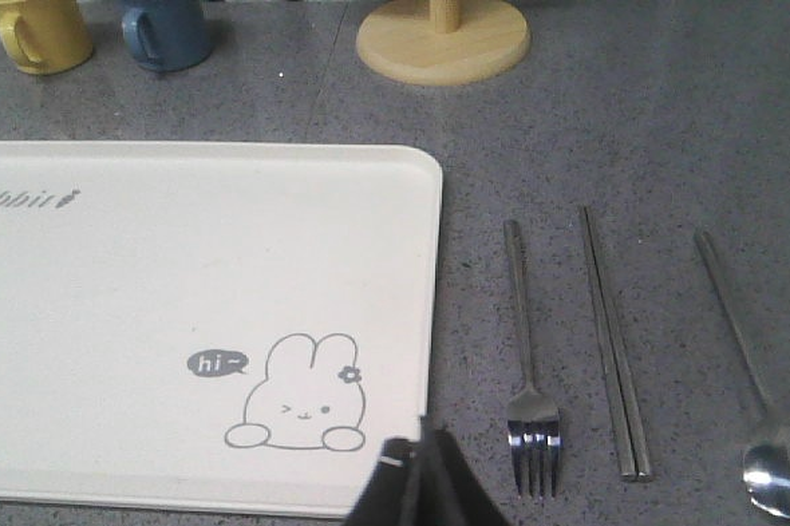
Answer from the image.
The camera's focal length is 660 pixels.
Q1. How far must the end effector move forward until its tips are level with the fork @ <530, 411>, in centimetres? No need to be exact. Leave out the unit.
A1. 18

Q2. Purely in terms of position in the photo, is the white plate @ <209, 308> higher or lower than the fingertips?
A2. higher

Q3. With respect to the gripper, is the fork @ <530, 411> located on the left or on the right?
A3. right

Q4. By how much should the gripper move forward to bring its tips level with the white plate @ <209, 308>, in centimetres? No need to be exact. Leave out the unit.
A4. 25

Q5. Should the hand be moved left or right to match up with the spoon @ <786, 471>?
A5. right

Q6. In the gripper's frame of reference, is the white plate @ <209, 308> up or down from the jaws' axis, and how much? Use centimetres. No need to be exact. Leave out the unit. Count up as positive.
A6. -6

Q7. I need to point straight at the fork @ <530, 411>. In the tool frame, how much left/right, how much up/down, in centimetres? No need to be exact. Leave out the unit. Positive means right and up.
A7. 5, -9

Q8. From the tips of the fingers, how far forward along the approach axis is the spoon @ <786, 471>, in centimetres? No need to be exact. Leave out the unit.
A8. 15

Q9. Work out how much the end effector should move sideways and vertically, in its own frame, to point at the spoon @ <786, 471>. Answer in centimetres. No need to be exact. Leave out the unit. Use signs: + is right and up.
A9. 16, -10

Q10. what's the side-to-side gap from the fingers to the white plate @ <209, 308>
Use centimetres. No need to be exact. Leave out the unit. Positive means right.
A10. -12

